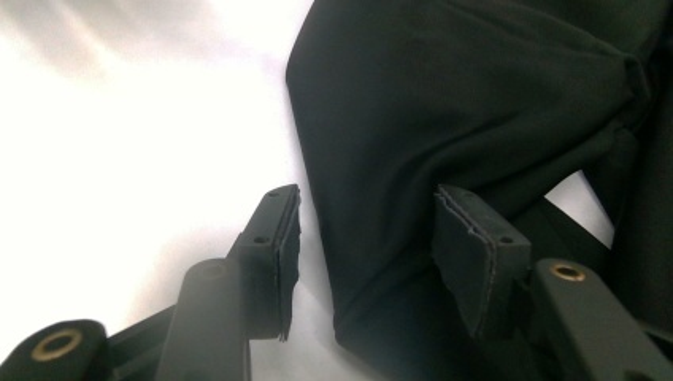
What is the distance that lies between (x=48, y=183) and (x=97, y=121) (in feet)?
0.09

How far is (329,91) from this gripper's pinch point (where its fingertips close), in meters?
0.04

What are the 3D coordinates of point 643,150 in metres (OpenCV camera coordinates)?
(0.105, -0.014, 0.117)

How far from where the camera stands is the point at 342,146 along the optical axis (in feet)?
0.37

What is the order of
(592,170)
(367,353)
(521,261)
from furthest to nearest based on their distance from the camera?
(592,170) > (367,353) > (521,261)

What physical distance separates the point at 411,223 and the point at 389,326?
28 millimetres

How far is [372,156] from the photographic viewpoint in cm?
10.9

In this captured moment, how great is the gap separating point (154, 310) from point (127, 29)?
4.81 inches

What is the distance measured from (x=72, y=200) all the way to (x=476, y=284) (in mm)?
135

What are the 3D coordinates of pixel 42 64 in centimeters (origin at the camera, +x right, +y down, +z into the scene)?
(-12.2, -5.2, 14.3)

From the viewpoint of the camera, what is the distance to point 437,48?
13.0cm

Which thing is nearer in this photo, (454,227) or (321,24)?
(454,227)

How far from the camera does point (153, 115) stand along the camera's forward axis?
0.14 metres

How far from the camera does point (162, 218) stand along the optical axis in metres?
0.12

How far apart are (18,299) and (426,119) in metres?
0.14

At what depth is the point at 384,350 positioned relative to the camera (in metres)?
0.09

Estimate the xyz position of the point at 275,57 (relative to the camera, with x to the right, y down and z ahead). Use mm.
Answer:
(-26, -56, 146)

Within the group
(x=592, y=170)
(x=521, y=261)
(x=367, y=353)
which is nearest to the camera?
(x=521, y=261)

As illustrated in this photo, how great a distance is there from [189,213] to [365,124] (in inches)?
2.72

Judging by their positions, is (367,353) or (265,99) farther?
(265,99)

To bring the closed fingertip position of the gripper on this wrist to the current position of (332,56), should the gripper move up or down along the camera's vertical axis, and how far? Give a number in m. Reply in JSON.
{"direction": "up", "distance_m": 0.057}

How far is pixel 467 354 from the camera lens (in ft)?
0.28

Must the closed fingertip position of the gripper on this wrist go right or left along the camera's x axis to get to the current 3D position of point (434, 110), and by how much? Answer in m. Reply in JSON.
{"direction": "right", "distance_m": 0.023}

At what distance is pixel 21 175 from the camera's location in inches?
4.95

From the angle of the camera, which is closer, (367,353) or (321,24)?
(367,353)

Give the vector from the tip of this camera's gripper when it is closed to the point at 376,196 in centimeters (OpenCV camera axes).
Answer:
(0.3, -0.5, -1.1)

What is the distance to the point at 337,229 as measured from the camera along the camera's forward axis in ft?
0.32
